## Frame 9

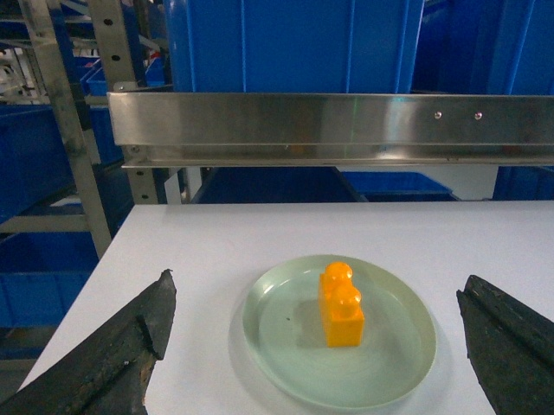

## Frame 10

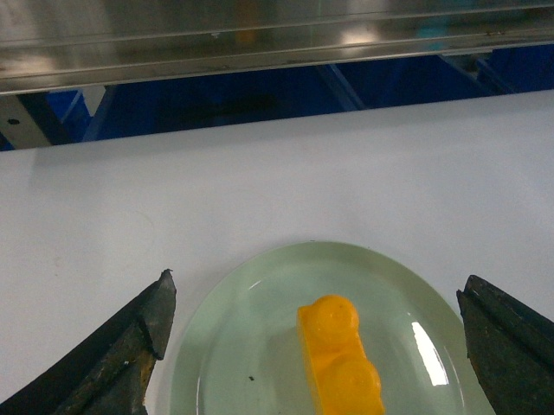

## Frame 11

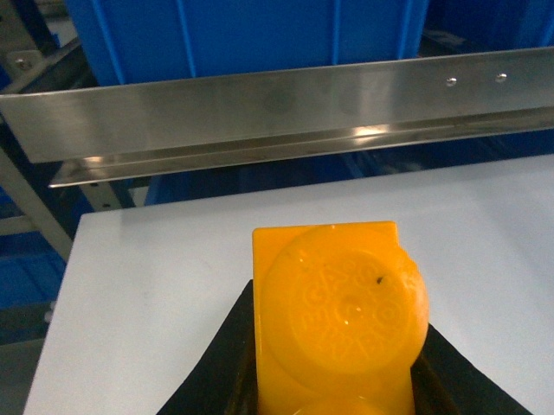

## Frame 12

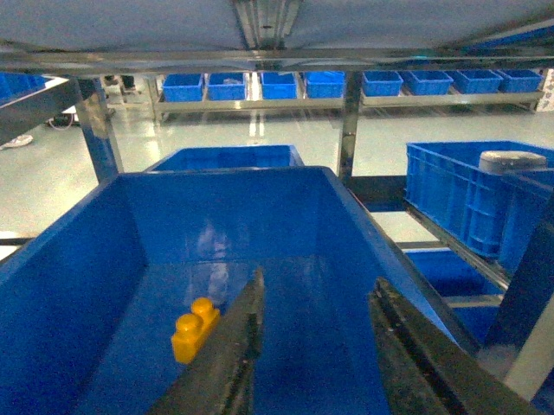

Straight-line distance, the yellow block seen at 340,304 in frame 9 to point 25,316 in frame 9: 989 mm.
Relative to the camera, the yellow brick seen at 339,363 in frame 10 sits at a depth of 168 mm.
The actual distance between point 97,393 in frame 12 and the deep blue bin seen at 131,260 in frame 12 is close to 215 mm.
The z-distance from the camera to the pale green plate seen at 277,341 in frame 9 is 323 mm.
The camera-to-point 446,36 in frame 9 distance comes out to 564 mm.
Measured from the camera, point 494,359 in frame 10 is 87 mm away.
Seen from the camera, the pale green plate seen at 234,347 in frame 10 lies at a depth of 220 mm.
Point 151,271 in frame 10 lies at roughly 258 mm from the camera.
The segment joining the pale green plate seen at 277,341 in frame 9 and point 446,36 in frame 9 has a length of 549 mm.
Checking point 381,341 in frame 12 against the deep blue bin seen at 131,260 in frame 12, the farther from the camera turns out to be the deep blue bin seen at 131,260 in frame 12.
